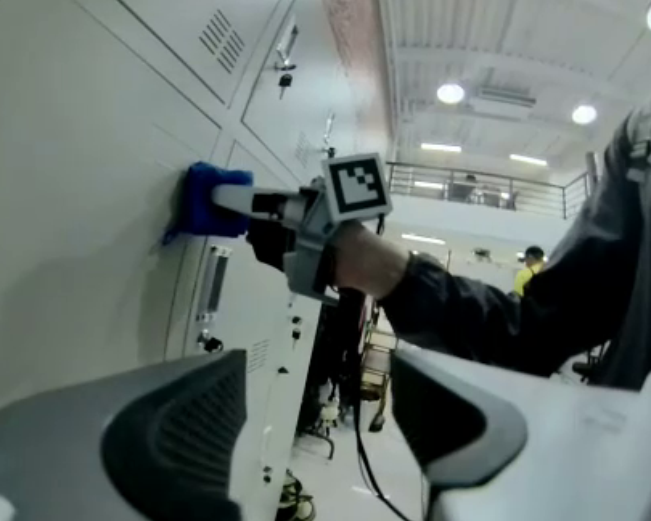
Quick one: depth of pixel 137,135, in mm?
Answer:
162mm.
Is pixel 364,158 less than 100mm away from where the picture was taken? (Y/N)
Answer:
N.
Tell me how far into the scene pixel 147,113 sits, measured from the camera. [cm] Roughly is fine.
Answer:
16cm.
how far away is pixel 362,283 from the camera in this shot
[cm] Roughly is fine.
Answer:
26cm.
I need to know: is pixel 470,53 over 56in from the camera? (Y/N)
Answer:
Y.
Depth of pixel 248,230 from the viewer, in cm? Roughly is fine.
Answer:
30cm.
